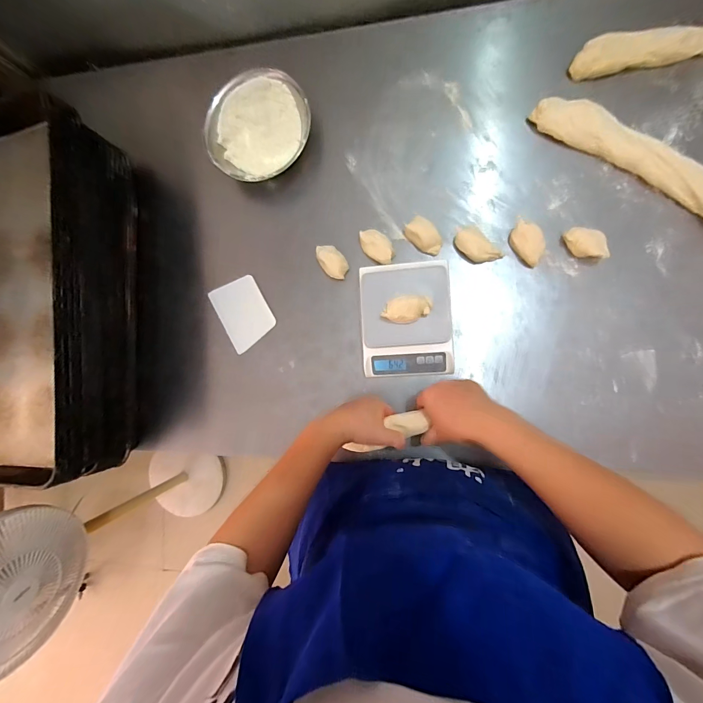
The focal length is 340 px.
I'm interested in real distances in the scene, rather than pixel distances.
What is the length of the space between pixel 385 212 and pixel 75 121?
512 millimetres

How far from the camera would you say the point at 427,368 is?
560 mm

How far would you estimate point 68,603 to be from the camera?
85.9 centimetres

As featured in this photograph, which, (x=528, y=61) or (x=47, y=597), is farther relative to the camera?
(x=47, y=597)

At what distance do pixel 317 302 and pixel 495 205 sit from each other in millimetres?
341

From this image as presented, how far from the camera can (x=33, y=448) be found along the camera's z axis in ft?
1.850

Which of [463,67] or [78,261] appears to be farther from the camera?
[463,67]

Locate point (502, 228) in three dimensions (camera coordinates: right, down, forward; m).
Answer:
(0.251, -0.204, 0.557)

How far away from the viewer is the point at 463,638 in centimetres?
18.0

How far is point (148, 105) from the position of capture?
0.692 meters

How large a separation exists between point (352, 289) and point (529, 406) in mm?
350

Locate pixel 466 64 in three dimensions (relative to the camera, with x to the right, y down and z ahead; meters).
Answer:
(0.198, -0.497, 0.582)

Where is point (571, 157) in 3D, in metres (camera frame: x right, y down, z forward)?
(0.353, -0.311, 0.540)

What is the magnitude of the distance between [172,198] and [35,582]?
90.5 centimetres

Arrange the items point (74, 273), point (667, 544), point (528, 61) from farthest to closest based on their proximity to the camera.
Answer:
point (528, 61)
point (74, 273)
point (667, 544)

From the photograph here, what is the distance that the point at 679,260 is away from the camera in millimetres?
508

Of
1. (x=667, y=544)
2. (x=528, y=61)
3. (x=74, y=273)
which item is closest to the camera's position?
(x=667, y=544)

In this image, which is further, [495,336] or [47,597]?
[47,597]

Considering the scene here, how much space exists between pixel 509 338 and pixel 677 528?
12.19 inches

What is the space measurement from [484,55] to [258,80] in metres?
0.391

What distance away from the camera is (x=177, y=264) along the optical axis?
0.690m

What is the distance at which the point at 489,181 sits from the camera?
0.562 meters

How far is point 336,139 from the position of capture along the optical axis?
613 mm
